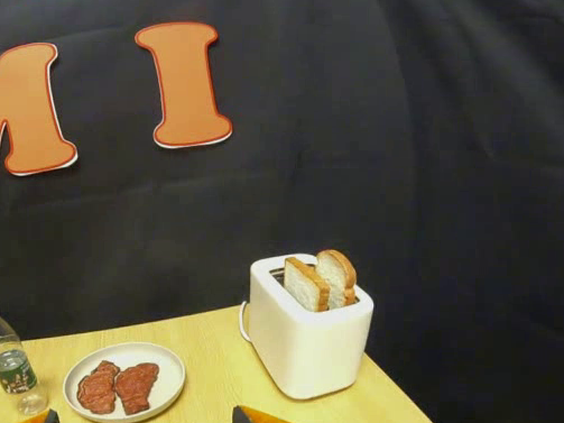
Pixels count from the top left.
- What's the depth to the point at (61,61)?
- About 58.2 cm.
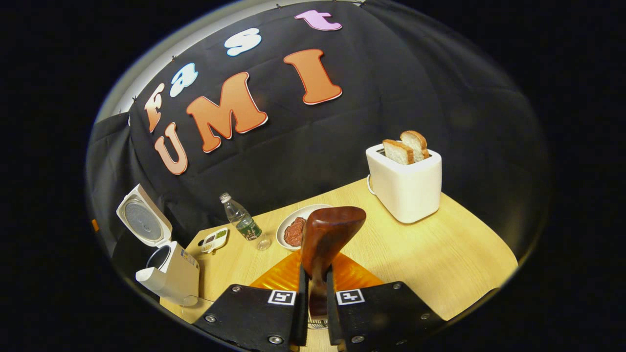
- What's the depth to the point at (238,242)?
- About 51.9 cm.
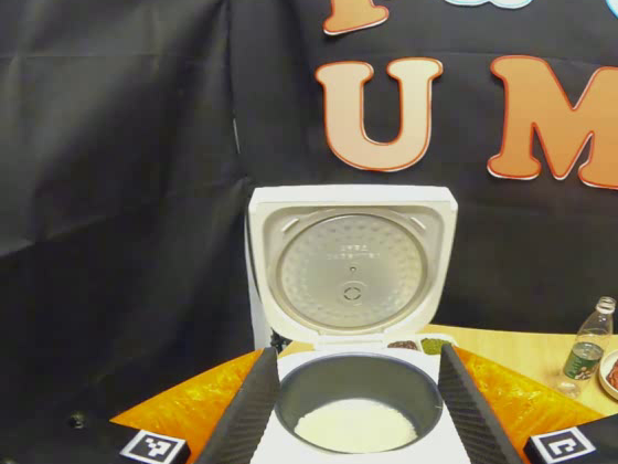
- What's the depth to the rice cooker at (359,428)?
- About 41.1 cm.
